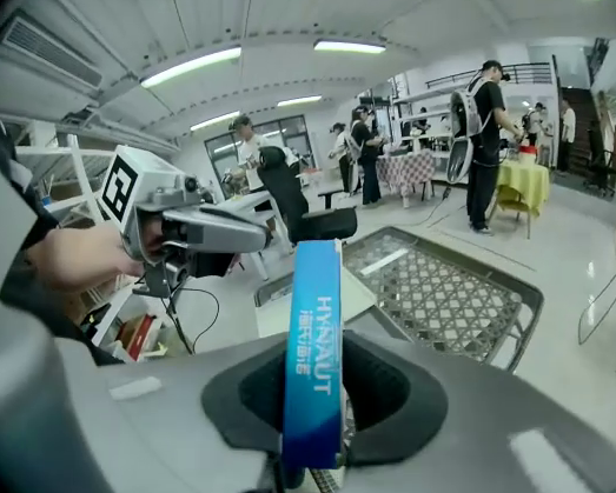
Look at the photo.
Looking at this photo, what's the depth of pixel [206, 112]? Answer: Approx. 318.8 cm
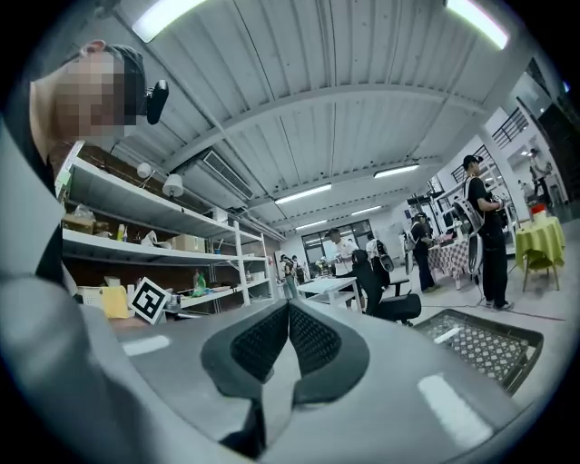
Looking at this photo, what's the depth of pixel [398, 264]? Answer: Approx. 461.8 cm
